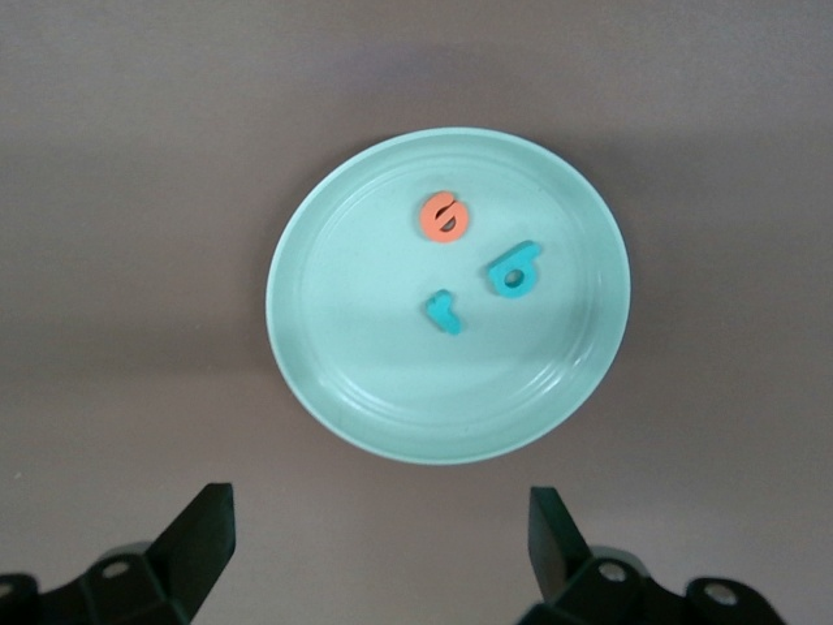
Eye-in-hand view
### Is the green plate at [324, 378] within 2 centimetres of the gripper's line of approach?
no

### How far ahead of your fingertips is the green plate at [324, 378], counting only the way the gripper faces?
In the pointing direction, the distance still to close between the jaws and the green plate at [324, 378] is 13.8 centimetres.

